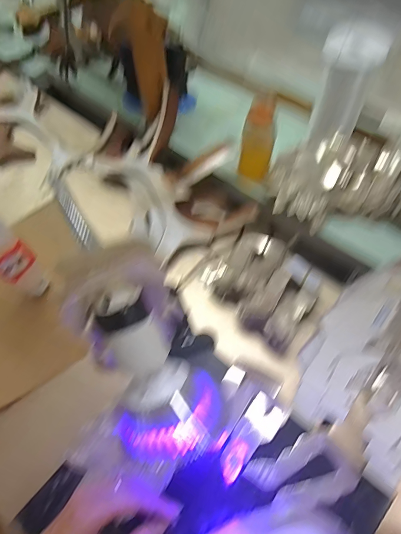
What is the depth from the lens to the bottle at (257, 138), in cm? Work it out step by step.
Opposite edges: (266, 95), (248, 180)
True size parallel to the image plane: about 12.8 cm
Size in pixels = sqrt((266 - 248)^2 + (180 - 95)^2) = 87 px
Focal length: about 340 px
Depth = focal length * true size / size in pixels = 340 * 12.8 / 87 = 50.0 cm
